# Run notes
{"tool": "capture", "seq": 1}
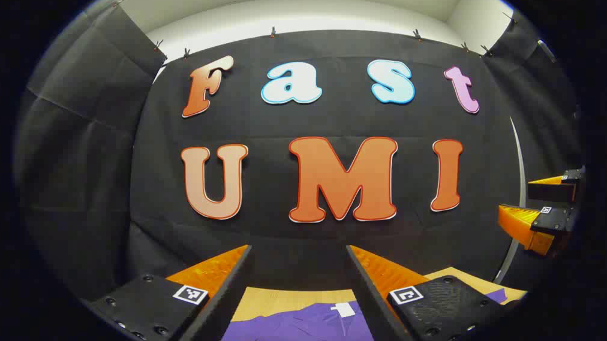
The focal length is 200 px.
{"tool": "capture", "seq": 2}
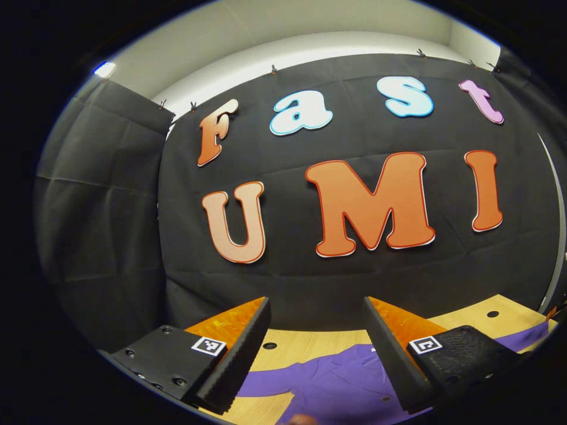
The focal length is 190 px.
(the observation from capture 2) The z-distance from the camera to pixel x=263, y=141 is 71 cm.
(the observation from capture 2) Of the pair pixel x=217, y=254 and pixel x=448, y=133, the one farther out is pixel x=217, y=254.
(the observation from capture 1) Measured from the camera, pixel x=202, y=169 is 71 cm away.
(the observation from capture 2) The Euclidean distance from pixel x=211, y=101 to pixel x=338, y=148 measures 92 cm.
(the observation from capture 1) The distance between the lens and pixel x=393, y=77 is 68 cm.
